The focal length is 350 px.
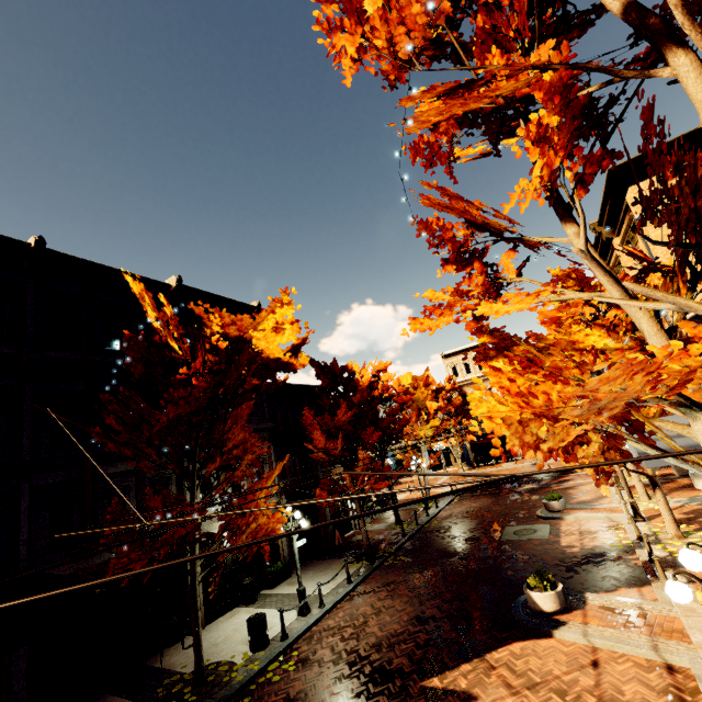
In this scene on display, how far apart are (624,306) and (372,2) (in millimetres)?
6257

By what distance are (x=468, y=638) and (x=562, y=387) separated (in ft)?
29.7

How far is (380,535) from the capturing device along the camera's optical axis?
2083 centimetres

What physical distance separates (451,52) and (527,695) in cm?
1415

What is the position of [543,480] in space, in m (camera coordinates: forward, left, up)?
(26.70, -14.64, -9.89)

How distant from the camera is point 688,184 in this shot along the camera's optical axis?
516cm

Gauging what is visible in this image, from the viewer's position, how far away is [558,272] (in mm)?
13844

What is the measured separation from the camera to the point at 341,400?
59.0 feet

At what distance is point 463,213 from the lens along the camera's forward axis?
26.2 ft

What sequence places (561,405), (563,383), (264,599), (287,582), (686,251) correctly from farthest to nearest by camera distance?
(287,582) > (264,599) > (686,251) > (561,405) > (563,383)

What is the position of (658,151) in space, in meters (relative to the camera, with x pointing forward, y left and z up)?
(5.12, -4.49, 2.90)

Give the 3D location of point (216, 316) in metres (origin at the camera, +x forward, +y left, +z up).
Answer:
(9.58, 3.67, 0.94)

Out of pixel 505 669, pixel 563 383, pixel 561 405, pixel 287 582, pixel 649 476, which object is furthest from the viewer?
pixel 287 582

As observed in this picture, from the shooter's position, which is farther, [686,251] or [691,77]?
[686,251]

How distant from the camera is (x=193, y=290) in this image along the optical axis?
16891mm

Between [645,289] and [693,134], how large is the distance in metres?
14.8

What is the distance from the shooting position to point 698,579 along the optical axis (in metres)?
4.10

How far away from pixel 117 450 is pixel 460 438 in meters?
37.7

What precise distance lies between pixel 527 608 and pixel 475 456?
34.4m

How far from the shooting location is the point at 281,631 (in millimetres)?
11203

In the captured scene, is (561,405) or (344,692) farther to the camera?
(344,692)

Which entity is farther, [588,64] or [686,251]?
[686,251]

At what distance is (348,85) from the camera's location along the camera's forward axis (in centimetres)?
625
